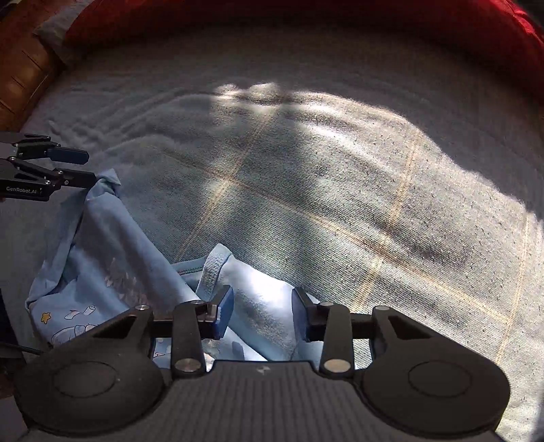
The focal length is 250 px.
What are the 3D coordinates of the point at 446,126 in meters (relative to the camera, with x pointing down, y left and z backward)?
(-0.117, -0.196, -0.204)

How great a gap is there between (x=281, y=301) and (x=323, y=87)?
238 mm

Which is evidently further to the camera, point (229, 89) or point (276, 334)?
point (229, 89)

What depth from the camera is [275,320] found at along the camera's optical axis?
0.17 metres

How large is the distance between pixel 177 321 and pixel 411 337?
81 mm

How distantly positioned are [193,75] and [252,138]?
19.1cm

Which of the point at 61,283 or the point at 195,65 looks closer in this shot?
the point at 61,283

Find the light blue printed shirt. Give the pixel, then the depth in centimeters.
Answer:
(112, 272), 23.5 centimeters

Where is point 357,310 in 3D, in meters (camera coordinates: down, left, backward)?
(0.057, -0.070, -0.179)

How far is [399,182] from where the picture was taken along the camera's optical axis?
0.20m

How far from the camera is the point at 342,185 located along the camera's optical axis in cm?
21.1

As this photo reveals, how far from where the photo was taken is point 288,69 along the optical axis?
278 millimetres

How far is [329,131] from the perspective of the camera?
23.2 cm

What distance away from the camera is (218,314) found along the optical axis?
9.7 cm

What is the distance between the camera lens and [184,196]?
252 mm

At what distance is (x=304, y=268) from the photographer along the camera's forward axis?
19.8 centimetres

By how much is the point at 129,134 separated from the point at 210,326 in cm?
34.8

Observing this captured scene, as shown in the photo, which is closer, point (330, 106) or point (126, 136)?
point (330, 106)
